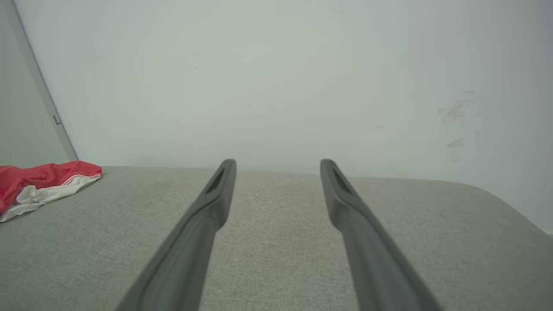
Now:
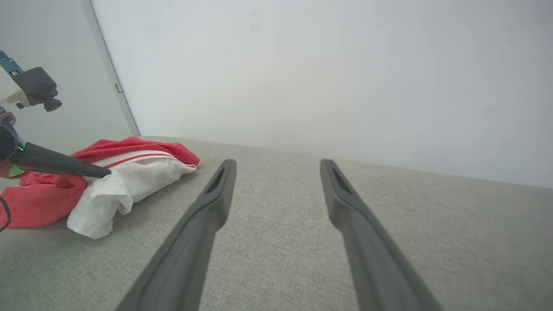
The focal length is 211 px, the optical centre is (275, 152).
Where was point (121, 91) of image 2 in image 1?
[59, 123]
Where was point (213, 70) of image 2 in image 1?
[159, 102]
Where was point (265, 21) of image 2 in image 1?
[205, 62]
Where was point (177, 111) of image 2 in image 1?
[123, 140]
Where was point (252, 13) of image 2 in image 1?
[193, 55]
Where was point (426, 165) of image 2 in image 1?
[343, 172]
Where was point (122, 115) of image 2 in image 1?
[61, 148]
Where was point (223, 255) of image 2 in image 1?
hidden
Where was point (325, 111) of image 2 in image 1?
[262, 134]
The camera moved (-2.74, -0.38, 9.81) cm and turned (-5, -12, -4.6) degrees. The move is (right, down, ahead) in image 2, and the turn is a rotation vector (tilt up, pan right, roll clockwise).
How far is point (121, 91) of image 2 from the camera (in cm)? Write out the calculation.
Match in image 1: (59, 123)
Lens distortion: too large to triangulate
Estimated depth ≈ 85.4 cm
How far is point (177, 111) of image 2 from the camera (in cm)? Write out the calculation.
Match in image 1: (123, 140)
Lens distortion: small
Without the rotation = (123, 140) rotated by (5, 12, 4.6) degrees = (183, 114)
Parallax in x = 183 - 177 = 6 px, too small to triangulate
Estimated depth ≈ 78.4 cm
